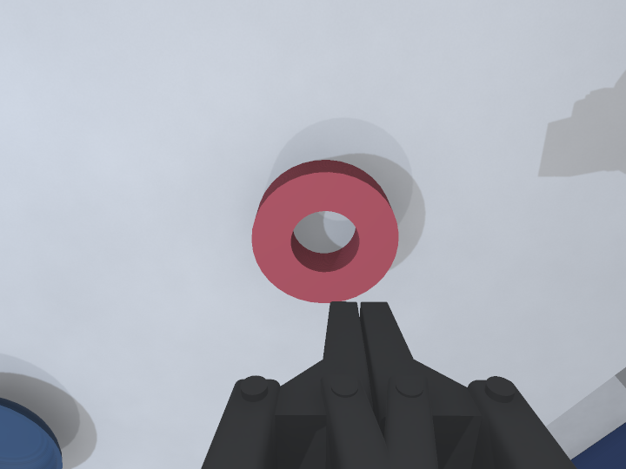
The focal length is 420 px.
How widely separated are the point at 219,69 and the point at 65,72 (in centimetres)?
6.6

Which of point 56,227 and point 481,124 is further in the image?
point 56,227

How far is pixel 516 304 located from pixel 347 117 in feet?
0.463

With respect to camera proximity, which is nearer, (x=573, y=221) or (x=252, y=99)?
(x=252, y=99)

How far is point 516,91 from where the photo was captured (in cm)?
18.4

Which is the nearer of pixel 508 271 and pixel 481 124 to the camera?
pixel 481 124

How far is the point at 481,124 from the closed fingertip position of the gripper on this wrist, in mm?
133

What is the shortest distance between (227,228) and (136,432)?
168 millimetres

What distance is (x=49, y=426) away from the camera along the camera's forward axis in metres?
0.278

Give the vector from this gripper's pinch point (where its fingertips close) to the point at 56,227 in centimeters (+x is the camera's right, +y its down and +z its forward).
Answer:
(-14.1, -3.0, 11.0)

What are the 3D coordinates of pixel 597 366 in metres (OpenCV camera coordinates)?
(0.172, 0.080, 0.254)

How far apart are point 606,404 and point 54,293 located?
178.7 centimetres

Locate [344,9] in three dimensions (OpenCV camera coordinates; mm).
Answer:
(13, -91, 170)

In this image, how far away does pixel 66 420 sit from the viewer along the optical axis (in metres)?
0.275

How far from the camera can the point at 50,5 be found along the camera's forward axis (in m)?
0.170

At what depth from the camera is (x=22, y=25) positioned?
17.3 cm

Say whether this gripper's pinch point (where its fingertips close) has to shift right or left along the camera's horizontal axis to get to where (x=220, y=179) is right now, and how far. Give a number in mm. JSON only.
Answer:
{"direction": "left", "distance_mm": 55}

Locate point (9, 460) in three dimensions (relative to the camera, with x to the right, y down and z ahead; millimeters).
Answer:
(-206, 154, 286)

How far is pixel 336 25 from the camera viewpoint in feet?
0.568

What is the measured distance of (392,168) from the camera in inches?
7.87

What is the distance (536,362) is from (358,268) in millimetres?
137

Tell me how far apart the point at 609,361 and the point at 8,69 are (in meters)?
0.350

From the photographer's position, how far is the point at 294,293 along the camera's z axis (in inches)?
8.20

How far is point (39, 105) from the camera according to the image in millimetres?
187
